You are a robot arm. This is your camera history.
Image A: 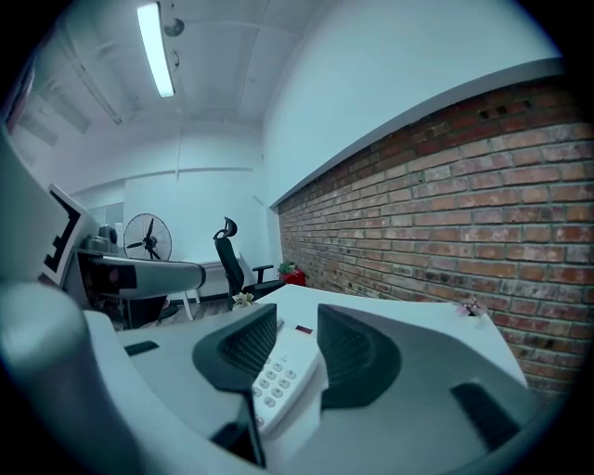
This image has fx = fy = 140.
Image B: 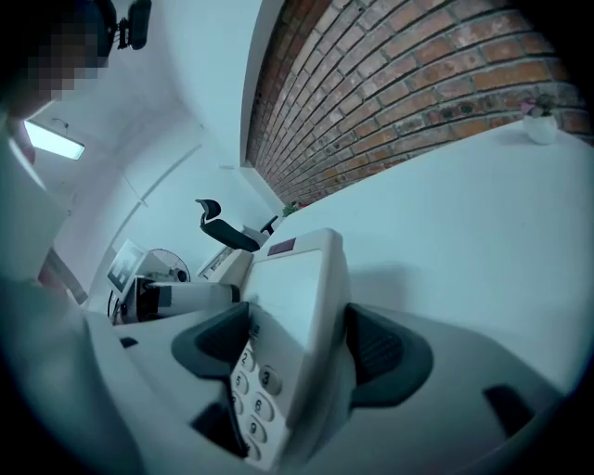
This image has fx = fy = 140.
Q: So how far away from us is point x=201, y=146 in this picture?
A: 1.61 m
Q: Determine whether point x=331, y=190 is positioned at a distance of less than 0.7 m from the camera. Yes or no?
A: no
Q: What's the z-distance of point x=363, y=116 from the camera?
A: 0.40 m
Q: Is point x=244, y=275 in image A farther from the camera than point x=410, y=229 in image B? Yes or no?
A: yes
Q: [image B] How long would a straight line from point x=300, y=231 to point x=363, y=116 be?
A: 0.51 m
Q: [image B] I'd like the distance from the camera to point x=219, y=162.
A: 1.75 m
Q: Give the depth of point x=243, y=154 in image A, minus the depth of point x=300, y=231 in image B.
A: 1.74 m
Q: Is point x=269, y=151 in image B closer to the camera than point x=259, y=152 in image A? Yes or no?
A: yes
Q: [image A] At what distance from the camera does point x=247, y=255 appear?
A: 2.11 m
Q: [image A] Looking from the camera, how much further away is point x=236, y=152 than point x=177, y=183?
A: 0.35 m
